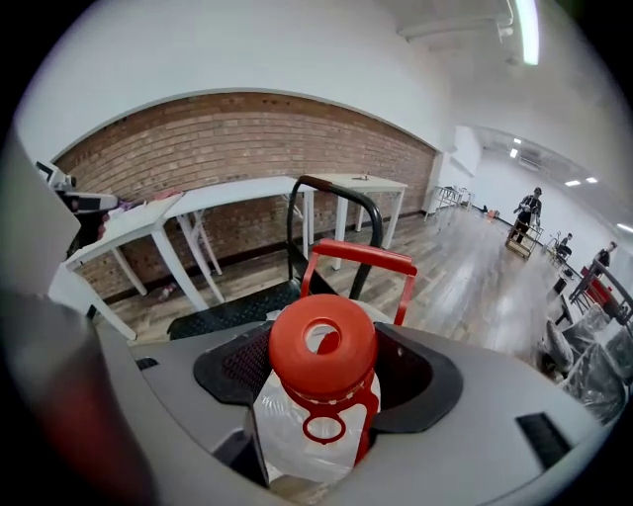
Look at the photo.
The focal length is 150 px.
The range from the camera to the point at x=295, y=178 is 126.5 centimetres.
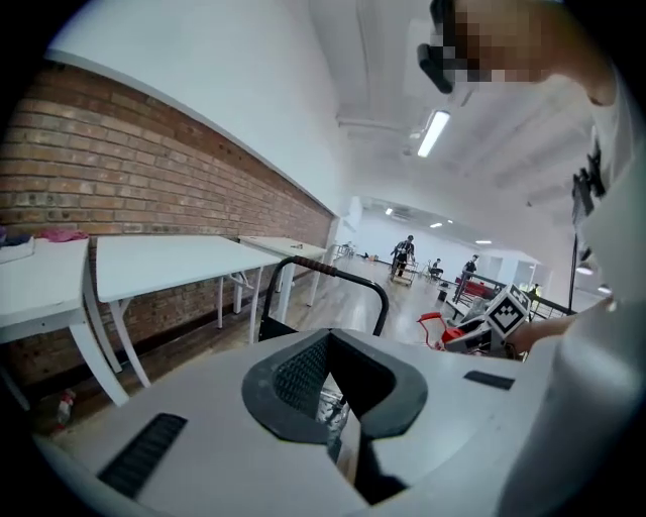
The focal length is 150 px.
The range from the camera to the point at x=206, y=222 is 87.7 centimetres.
